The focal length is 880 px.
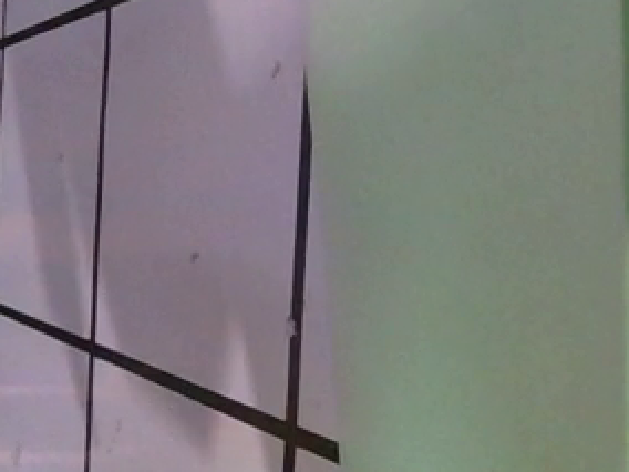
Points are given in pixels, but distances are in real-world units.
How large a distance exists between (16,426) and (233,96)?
17.3 cm

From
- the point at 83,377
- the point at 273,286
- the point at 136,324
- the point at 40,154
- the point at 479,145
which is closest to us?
the point at 479,145

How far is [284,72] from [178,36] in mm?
49

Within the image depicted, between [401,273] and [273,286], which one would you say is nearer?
[401,273]

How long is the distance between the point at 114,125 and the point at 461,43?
136 millimetres

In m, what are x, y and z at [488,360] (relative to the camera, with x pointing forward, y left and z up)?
(0.129, -0.025, -0.018)

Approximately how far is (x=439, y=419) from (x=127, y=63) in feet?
0.472

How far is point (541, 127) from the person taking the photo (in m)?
0.120

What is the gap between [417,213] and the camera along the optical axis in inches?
5.60

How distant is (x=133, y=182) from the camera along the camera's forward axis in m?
0.233

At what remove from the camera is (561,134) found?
118mm

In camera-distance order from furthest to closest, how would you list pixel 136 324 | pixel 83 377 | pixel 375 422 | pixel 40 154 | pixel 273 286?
pixel 40 154, pixel 83 377, pixel 136 324, pixel 273 286, pixel 375 422

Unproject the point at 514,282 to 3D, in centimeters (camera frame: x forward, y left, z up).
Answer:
(12.5, -2.8, -0.7)

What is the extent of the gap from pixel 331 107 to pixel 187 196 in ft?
0.188

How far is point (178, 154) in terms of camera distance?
21.2 centimetres

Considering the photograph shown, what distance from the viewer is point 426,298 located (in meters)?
0.141

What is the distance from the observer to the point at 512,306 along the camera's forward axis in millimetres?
125

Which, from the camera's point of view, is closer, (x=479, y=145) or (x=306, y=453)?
(x=479, y=145)

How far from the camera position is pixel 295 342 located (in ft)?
0.565

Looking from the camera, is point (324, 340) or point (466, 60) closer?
point (466, 60)

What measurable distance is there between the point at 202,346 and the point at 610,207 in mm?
114

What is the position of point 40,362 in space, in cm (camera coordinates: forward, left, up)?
(28.6, 9.1, -4.2)

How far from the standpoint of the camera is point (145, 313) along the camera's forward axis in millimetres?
225
